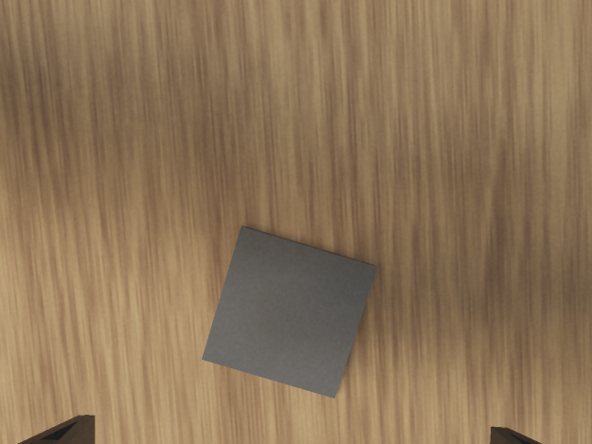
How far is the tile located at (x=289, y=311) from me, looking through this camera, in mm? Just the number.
233
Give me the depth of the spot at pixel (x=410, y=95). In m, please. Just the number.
0.235
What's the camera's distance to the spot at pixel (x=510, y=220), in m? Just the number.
0.243
